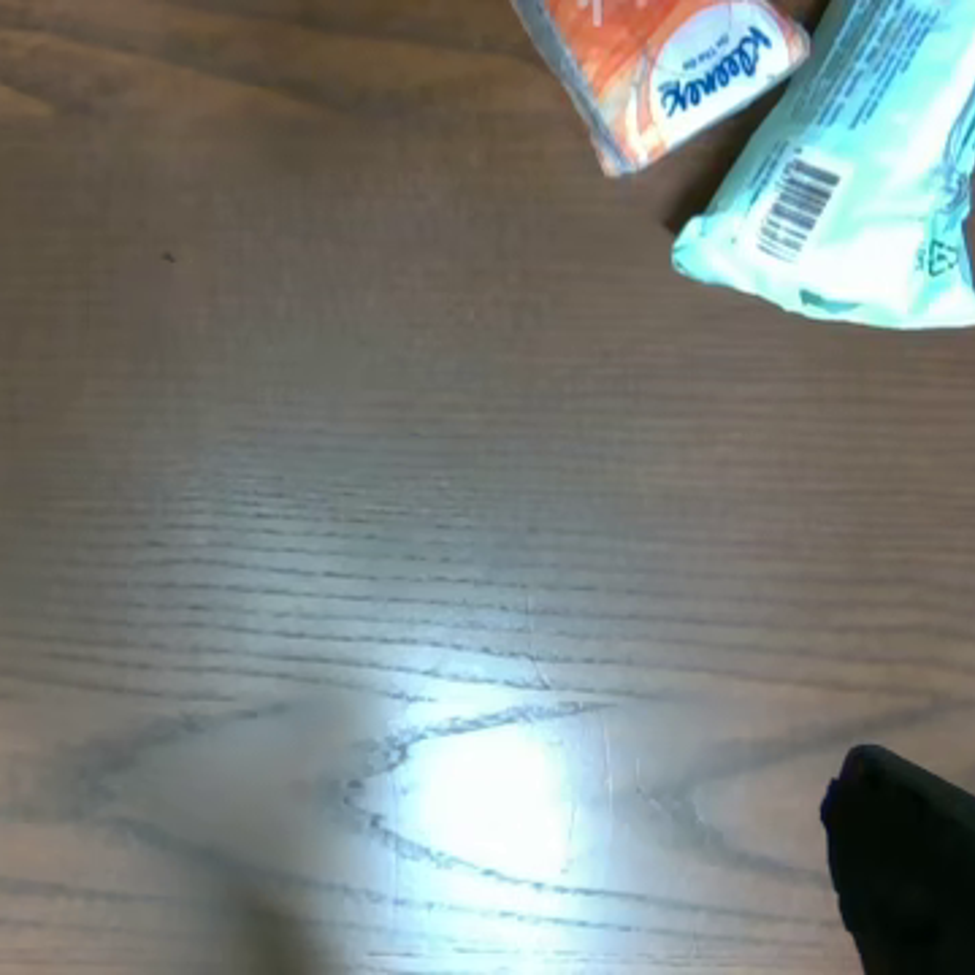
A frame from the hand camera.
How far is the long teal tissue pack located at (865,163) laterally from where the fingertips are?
right: 114mm
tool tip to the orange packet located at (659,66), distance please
~187mm
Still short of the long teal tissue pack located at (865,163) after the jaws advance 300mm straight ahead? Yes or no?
no
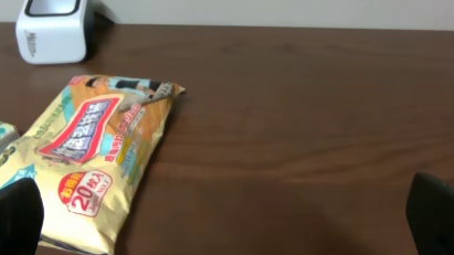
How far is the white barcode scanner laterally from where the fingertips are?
left: 216mm
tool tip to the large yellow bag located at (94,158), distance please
~214mm
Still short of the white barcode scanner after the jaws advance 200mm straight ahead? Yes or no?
yes
